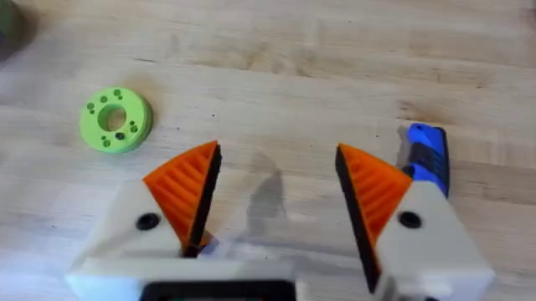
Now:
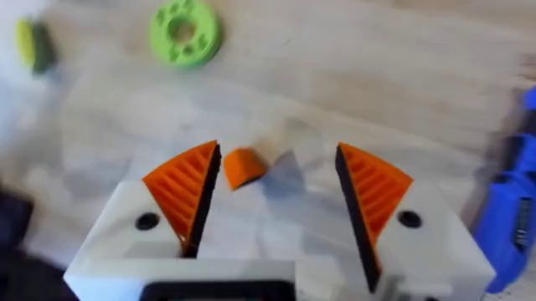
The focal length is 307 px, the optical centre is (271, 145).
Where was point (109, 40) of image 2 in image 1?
[37, 136]
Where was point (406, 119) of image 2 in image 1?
[324, 166]
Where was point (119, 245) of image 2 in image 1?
on the gripper
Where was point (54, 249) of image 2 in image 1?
out of view
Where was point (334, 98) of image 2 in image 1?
[261, 158]
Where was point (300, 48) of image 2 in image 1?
[224, 119]
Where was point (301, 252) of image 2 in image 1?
out of view
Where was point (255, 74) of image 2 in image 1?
[187, 148]
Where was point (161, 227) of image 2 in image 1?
on the gripper
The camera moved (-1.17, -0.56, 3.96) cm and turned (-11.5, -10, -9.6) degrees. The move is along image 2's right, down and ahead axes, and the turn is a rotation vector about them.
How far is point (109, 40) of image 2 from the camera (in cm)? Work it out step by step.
Match in image 1: (37, 136)
Lens distortion: small
Corrected for the turn = (37, 136) rotated by (11.5, 10, 9.6) degrees = (115, 45)
Shift in x = 115 - 109 = 6 px, too small to triangulate
Depth by eye ≈ 41.8 cm
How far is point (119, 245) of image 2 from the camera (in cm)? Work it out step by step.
Match in image 1: it moves with the camera, so can't triangulate
Depth by eye ≈ 13.4 cm
